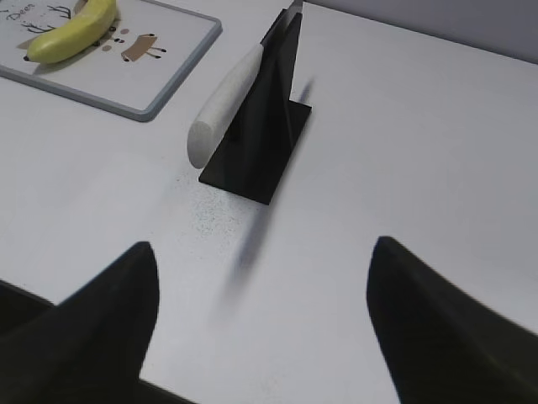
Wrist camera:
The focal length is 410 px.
1. Work out how far the gripper fingertips are from the knife stand at column 247, row 164. Answer in cm. Answer in JSON.
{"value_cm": 27.6}
